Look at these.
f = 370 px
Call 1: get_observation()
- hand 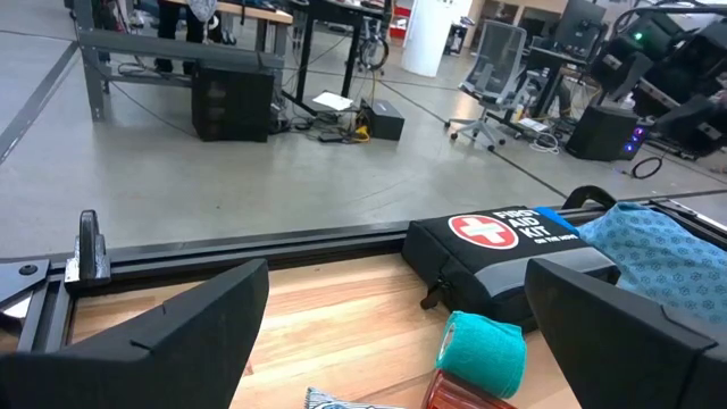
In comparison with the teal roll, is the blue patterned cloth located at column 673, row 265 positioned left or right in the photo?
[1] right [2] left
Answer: 1
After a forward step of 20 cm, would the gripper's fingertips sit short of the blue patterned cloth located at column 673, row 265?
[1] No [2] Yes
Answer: 2
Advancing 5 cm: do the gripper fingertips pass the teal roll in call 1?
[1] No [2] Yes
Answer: 1
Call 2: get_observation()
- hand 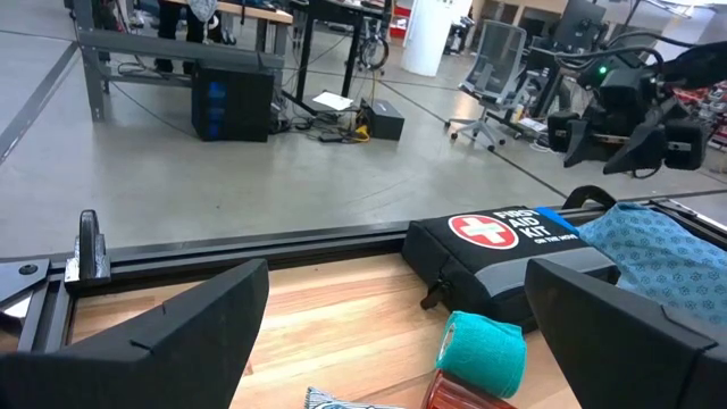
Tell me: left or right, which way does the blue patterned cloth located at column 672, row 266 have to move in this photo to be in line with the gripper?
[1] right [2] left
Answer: 2
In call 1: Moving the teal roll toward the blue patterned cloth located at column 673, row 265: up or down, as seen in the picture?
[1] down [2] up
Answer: 2
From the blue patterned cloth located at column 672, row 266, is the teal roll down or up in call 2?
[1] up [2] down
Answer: 2
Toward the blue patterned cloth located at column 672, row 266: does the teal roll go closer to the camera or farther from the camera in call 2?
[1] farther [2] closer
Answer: 1
